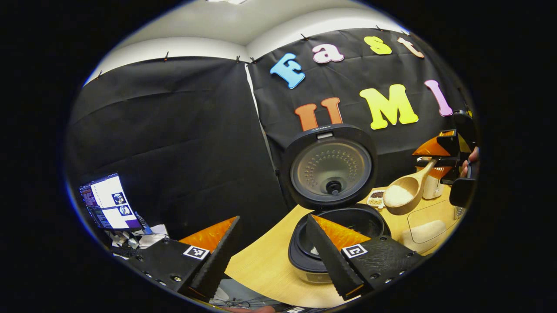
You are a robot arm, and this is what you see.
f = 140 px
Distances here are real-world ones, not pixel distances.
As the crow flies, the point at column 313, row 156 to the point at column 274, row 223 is 103 centimetres.
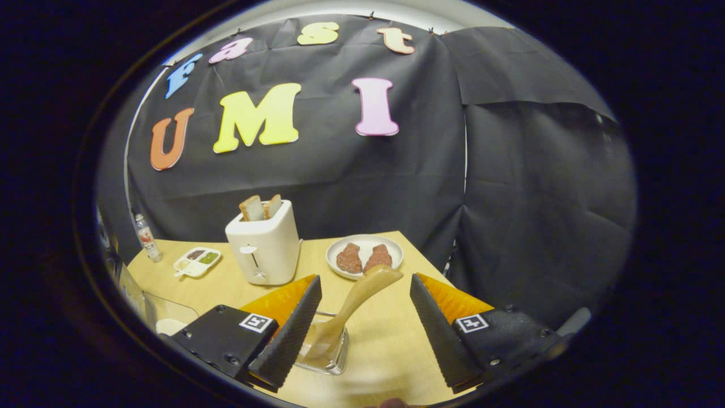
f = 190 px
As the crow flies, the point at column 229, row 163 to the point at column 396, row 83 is 76 centimetres.
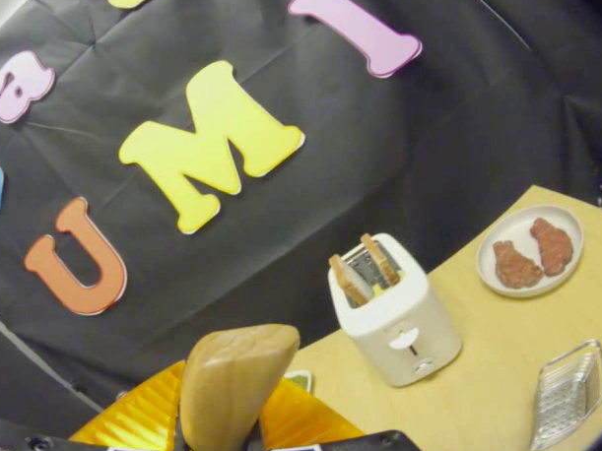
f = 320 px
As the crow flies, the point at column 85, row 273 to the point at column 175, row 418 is 77 centimetres.
